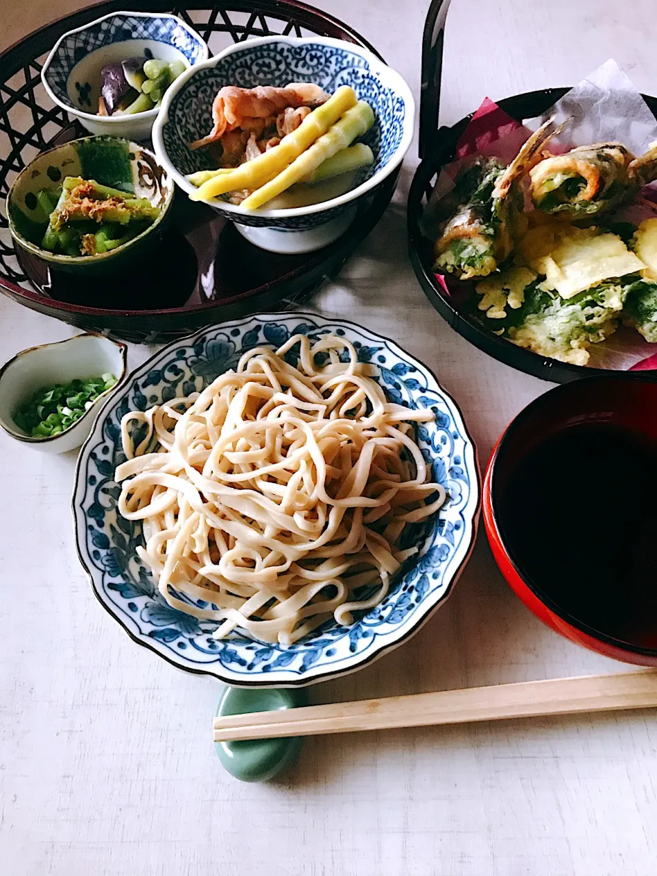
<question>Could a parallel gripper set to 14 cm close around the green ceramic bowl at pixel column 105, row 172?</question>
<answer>Yes</answer>
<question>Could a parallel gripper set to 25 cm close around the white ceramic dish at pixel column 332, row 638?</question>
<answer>Yes</answer>
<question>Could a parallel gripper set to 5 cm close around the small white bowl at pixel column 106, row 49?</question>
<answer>No</answer>
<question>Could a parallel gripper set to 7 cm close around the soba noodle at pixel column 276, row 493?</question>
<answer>No</answer>
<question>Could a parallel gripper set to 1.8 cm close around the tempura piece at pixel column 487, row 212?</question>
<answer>No</answer>
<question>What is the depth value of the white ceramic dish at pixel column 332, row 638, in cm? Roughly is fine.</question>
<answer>41 cm</answer>
